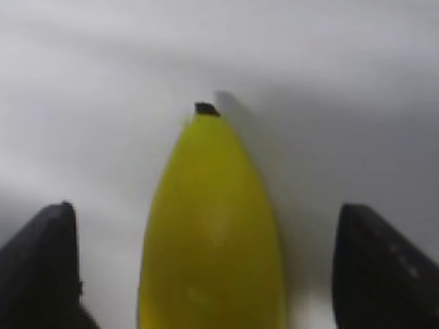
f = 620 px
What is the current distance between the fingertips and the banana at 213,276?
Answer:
12 millimeters
